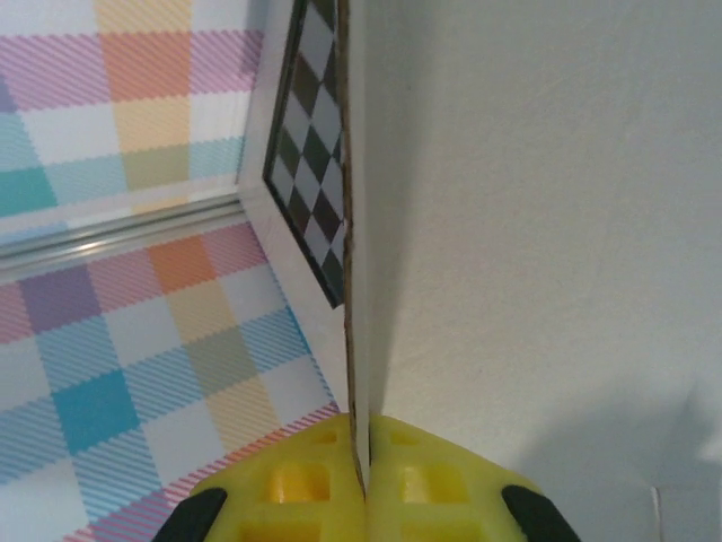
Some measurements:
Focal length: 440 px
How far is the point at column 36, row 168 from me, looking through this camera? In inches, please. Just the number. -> 20.8
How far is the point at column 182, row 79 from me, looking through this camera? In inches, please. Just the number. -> 20.0
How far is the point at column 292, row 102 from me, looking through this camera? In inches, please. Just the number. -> 15.5
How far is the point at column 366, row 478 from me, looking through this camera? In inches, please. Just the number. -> 2.6
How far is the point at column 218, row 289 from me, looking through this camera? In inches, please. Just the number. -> 28.6
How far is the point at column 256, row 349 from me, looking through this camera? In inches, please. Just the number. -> 27.7
